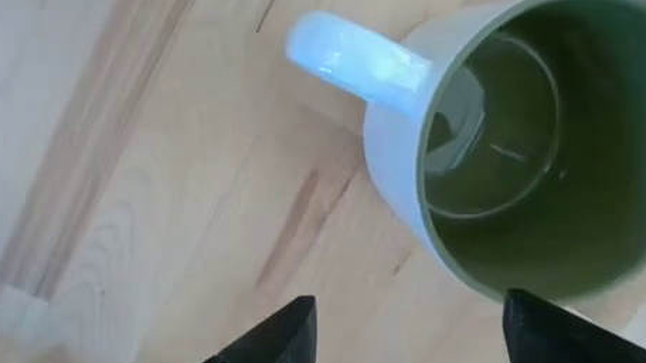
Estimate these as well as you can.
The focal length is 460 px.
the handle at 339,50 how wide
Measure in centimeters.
1.7 centimeters.
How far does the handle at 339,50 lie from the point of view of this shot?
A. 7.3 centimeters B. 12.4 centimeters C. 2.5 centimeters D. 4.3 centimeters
B. 12.4 centimeters
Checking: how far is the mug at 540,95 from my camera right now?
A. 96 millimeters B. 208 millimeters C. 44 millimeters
B. 208 millimeters
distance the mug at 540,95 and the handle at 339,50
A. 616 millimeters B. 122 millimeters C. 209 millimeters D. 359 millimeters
B. 122 millimeters
